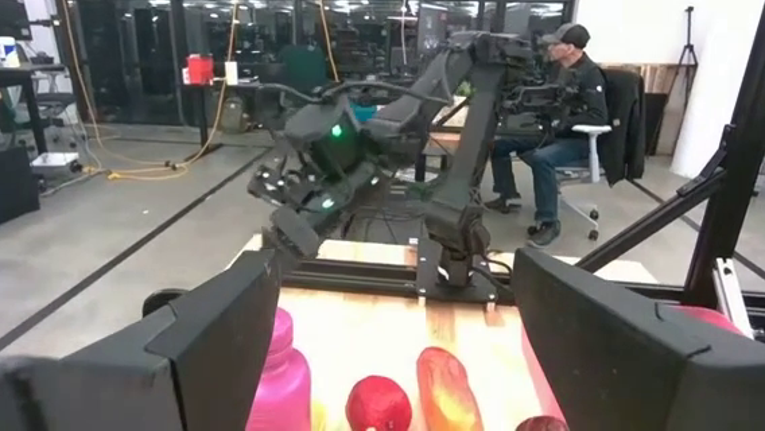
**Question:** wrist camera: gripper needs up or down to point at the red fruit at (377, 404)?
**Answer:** down

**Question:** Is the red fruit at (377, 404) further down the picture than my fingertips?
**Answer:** Yes

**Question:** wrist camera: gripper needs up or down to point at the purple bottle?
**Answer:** down

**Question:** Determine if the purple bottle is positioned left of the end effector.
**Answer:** Yes

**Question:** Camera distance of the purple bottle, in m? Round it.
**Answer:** 0.35

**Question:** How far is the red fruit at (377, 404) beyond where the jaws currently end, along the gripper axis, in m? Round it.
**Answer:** 0.23

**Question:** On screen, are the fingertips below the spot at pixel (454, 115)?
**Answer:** Yes

